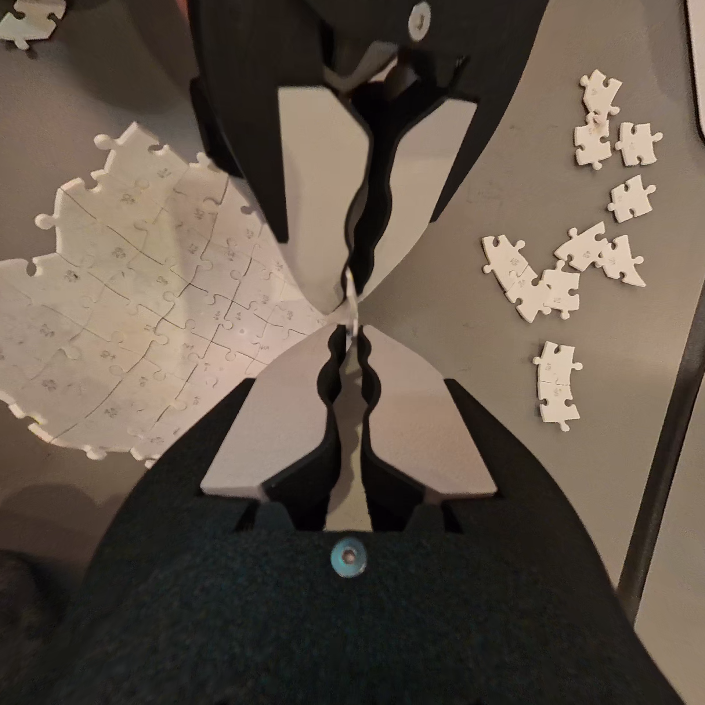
closest to lens, point (69,150) or point (12,261) = Point (12,261)
point (673,270) depth (from camera) = 229 mm
point (48,546) camera depth = 178 mm
depth excess of point (653,342) over point (325,178) = 140 mm
point (493,427) camera range = 78 mm
measured distance point (673,270) to point (48,546) = 470 mm
Distance (point (12,261), point (493,427)) = 176 mm
